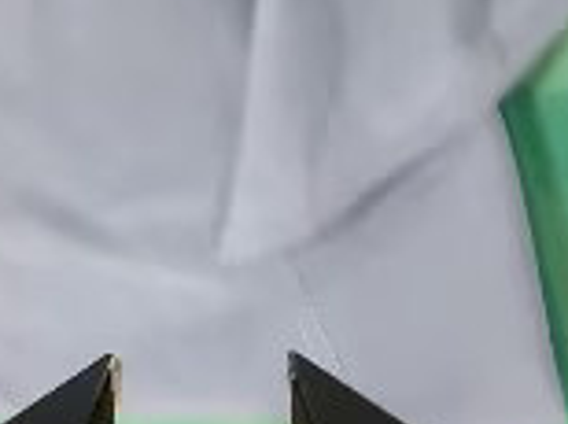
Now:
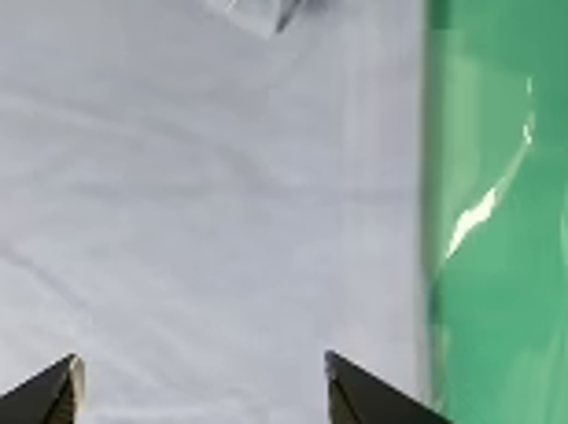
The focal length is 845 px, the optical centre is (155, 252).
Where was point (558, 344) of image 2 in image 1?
out of view
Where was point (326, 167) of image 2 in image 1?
out of view
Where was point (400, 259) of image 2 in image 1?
out of view
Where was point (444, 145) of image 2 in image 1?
out of view
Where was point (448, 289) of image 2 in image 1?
out of view
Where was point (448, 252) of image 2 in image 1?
out of view
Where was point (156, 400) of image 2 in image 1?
out of view
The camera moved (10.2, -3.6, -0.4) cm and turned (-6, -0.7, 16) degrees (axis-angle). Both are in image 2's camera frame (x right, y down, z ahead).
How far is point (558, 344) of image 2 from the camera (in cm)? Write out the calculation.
Same point in image 1: out of view, so can't triangulate
Estimated depth ~ 26.0 cm
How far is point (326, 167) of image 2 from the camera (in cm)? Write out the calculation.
Same point in image 1: out of view, so can't triangulate
Estimated depth ~ 25.5 cm
